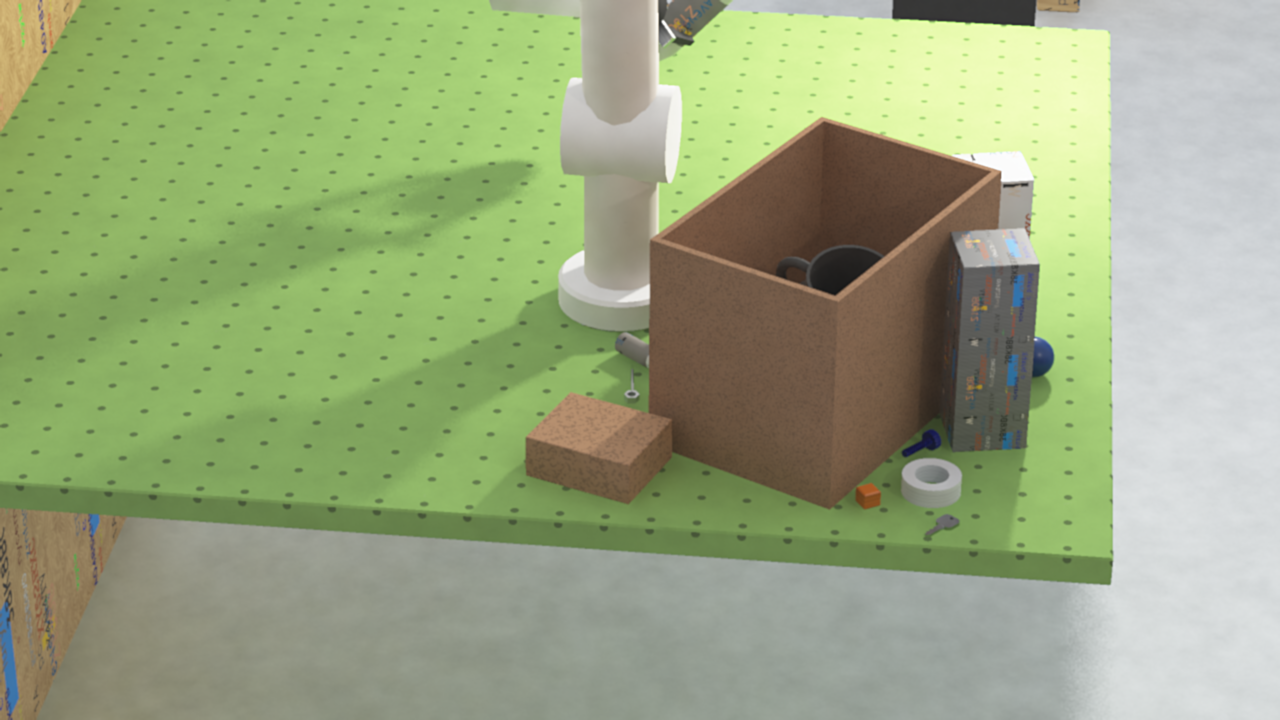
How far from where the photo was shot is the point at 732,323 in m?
3.031

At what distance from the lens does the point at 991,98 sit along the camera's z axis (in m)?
3.782

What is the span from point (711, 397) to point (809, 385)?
115 mm

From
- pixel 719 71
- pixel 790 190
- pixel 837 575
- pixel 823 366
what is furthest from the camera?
pixel 837 575

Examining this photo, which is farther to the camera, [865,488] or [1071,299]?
[1071,299]

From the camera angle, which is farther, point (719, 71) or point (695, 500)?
point (719, 71)

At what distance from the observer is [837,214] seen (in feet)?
10.794

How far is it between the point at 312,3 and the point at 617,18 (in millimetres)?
911

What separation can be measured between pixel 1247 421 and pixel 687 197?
1302 millimetres

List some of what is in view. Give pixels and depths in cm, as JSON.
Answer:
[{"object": "bolt", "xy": [926, 442], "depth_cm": 313.9}, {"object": "key", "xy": [944, 524], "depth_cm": 303.6}]

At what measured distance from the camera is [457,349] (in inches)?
130.09

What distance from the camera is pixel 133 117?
3733mm

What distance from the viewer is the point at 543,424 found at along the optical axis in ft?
10.185

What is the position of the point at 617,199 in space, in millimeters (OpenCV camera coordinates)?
(-22, -157, 3282)

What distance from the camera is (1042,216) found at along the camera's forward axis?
3.544 m

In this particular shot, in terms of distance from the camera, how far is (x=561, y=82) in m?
3.813

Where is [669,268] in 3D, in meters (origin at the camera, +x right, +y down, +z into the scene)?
(0.027, -0.083, 3.046)

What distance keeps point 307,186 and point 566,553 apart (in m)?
0.873
